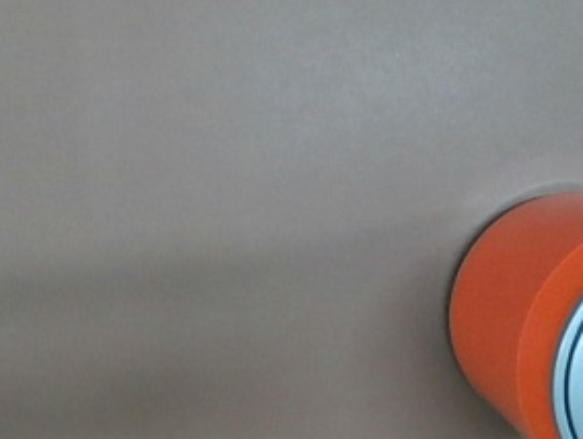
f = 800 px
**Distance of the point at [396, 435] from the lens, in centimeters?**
I'd estimate 63.8 centimetres.

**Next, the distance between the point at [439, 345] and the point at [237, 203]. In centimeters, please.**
About 19.5 centimetres.

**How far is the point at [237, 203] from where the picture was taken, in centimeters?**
The point at [237, 203] sits about 61.5 centimetres away.

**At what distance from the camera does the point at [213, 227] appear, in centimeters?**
61.6 centimetres from the camera.

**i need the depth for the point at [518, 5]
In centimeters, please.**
About 61.2 centimetres.

